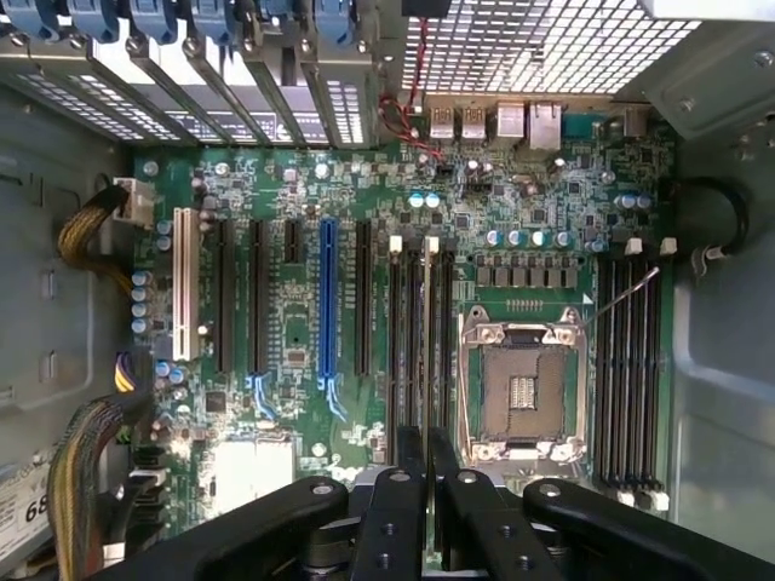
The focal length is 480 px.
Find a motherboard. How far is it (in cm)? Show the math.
Location: (332, 299)
Opposite edges: (136, 344), (669, 300)
Apparent size = √((669 - 136)² + (344 - 300)²) = 535 px
Physical size ≈ 31.9 cm
Depth = focal length × physical size / apparent size = 480 × 31.9 / 535 = 28.6 cm
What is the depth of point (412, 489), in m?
0.102
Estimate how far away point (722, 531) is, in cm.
24.3
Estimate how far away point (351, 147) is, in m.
0.275
